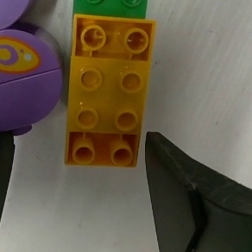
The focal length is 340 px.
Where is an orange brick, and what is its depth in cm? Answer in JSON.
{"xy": [107, 91], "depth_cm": 13.6}
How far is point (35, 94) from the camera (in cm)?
13.2
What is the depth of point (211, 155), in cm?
18.0
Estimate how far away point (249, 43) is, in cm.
16.2
